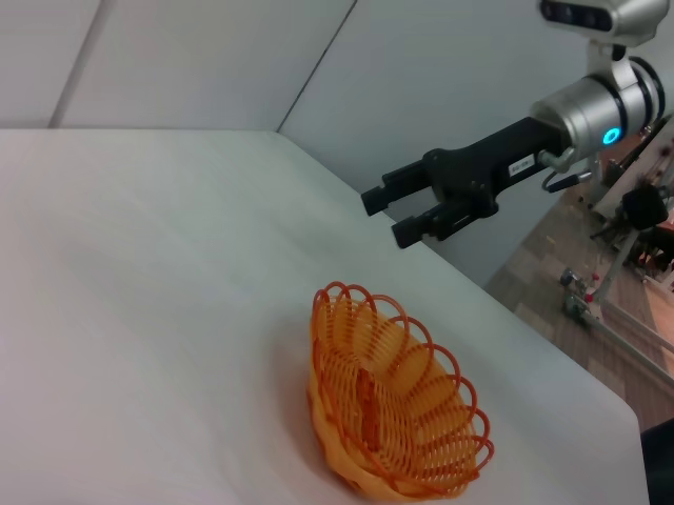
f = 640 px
more distant: the point at (x=357, y=135) or the point at (x=75, y=28): The point at (x=357, y=135)
the point at (x=313, y=81) depth estimate: 894 millimeters
distance camera to the point at (x=124, y=323): 392 millimeters
the point at (x=17, y=155) depth estimate: 480 millimeters
depth reading for the point at (x=597, y=457): 618 millimeters
